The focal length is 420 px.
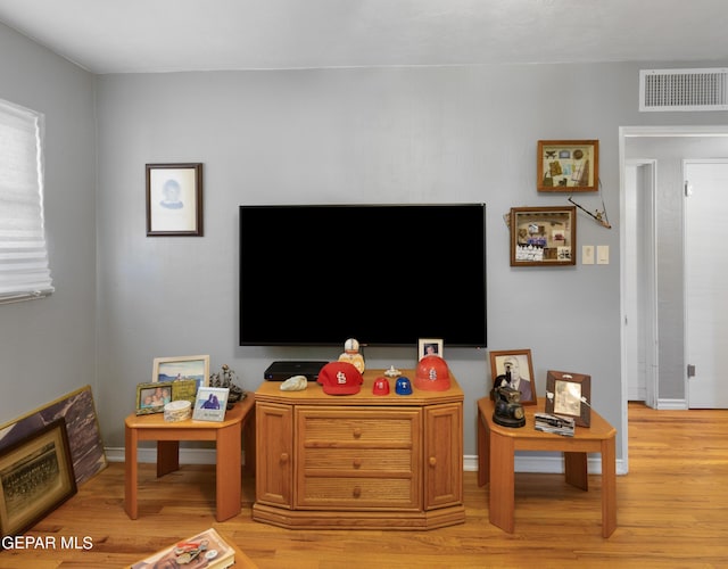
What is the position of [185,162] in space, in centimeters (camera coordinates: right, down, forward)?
(-111, -76, 264)

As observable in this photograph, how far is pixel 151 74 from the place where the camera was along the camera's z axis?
2.64 m

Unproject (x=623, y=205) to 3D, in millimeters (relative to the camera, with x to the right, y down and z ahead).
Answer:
(1568, -477, 2559)

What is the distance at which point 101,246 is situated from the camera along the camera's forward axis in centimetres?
270

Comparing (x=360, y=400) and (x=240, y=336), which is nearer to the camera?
(x=360, y=400)

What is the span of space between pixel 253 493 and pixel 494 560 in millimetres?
1303

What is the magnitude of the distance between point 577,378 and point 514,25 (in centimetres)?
179

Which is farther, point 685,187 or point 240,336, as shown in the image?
point 685,187

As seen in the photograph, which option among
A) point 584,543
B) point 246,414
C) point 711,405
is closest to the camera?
point 584,543

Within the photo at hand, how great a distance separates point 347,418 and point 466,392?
0.88 metres

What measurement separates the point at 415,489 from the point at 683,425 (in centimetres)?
257

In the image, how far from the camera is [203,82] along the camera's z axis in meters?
2.62

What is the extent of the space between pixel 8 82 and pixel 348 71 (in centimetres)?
177

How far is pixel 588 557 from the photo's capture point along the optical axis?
183cm

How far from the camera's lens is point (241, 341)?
2.46 metres

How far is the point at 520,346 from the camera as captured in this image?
2.58 m

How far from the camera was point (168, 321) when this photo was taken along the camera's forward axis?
268 centimetres

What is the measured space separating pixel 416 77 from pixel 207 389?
2139 millimetres

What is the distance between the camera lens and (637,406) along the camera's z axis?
3740 millimetres

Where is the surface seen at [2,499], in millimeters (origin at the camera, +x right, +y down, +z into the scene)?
(-1634, 970, 1919)

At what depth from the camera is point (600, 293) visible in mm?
2551

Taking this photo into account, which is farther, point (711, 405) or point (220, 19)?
point (711, 405)

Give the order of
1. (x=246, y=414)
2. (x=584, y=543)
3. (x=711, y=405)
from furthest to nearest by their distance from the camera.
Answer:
(x=711, y=405) → (x=246, y=414) → (x=584, y=543)
